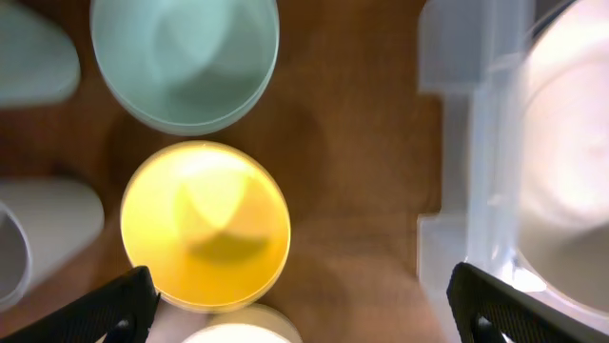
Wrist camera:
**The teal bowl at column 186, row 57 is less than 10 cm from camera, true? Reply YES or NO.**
NO.

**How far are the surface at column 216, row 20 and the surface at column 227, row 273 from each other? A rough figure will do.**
Estimated: 20 cm.

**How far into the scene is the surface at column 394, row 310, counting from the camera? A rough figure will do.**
Maybe 27 cm.

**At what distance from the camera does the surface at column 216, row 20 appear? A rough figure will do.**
23 cm or so.

